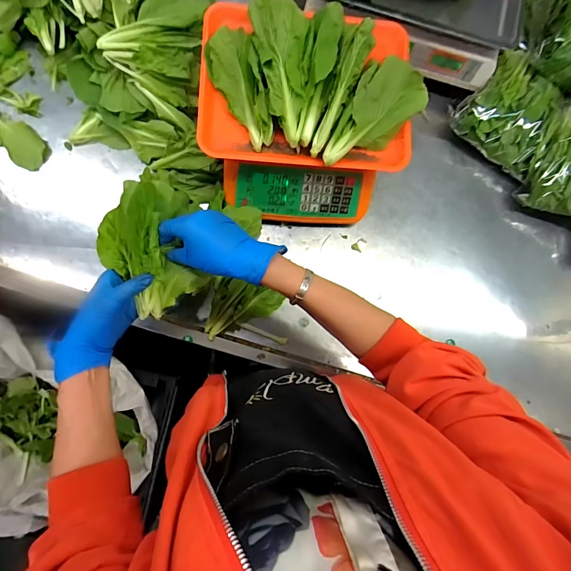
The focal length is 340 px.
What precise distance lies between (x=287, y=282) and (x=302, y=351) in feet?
0.74

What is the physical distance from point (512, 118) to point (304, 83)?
39.4cm

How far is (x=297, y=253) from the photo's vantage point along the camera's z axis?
581 mm

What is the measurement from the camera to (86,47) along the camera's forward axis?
531 millimetres

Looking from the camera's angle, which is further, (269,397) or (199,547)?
(269,397)

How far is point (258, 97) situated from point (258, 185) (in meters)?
0.12

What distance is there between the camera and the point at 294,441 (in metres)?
0.28

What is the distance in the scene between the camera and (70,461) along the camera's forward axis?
366 millimetres

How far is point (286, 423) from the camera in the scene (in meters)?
0.31

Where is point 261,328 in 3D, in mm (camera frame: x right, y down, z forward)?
(-40, 71, 567)

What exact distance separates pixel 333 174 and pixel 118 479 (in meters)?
0.49

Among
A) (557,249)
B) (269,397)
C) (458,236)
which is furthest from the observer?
(557,249)

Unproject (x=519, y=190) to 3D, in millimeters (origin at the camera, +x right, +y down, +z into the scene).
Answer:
(429, -174, 626)

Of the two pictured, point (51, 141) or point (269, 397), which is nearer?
point (269, 397)

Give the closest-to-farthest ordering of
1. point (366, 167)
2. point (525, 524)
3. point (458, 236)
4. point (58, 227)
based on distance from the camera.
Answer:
point (525, 524)
point (366, 167)
point (58, 227)
point (458, 236)

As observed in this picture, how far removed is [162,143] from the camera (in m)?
0.56

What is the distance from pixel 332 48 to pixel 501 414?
0.46 m

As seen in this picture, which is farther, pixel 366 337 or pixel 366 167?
pixel 366 167

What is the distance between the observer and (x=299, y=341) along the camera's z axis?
568mm

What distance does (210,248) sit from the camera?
1.232 ft

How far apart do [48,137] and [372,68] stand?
52.5 cm

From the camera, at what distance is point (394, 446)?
0.831 feet

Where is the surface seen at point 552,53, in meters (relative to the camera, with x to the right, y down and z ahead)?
(0.440, -0.383, 0.563)
